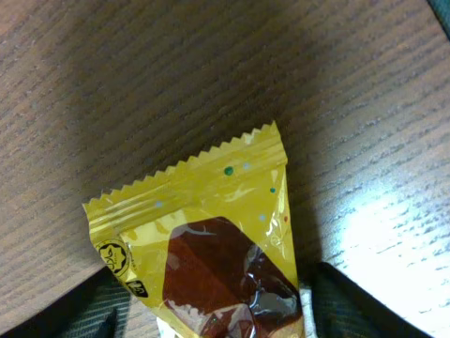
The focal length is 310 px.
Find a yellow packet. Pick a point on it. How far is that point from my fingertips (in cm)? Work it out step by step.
Where the fingertips would meet: at (216, 277), depth ≈ 9.5 cm
Yellow packet: at (190, 230), depth ≈ 7.5 cm
Ahead = object depth − fingertip depth = 7.5 − 9.5 = -2.0 cm
Right of the fingertips ≈ -0.6 cm
Down from the fingertips ≈ -1.9 cm
Distance = √(ahead² + right² + down²) = √((-2.0)² + (-0.6)² + (-1.9)²) = 2.8 cm
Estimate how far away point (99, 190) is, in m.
0.098
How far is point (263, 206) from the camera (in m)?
0.075
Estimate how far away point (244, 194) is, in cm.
7.4
